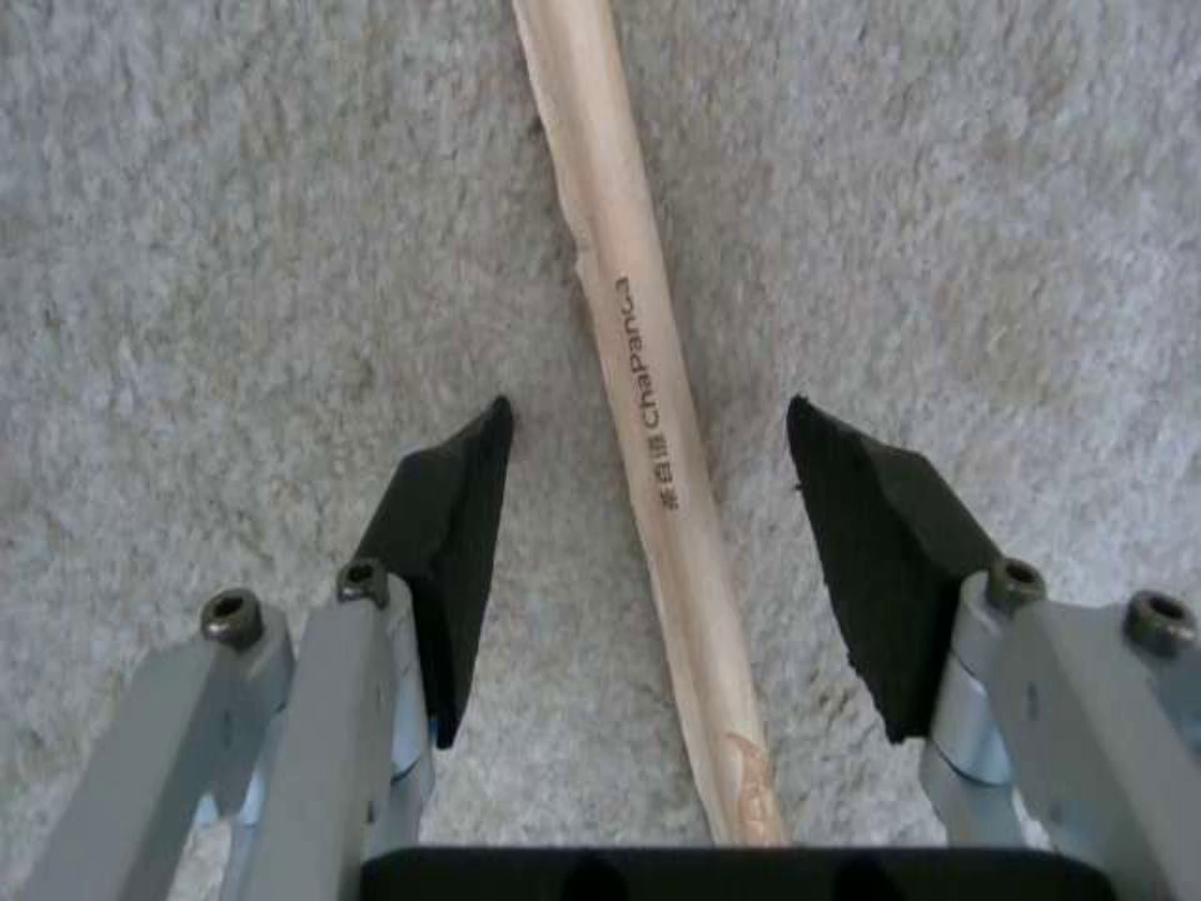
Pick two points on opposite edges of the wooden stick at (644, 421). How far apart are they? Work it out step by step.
Actual span ≈ 1.6 cm
Edges: (615, 429), (694, 410)
Span in the image = √((694 - 615)² + (429 - 410)²) = 81 px
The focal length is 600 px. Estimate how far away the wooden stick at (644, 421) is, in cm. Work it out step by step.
Depth = focal length × actual span / span in the image = 600 × 1.6 / 81 = 11.9 cm
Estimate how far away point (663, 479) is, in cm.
12.2
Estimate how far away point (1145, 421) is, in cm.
14.9
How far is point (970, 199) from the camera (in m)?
0.133
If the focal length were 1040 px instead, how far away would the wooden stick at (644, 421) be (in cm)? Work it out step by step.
Depth = focal length × actual span / span in the image = 1040 × 1.6 / 81 = 20.5 cm
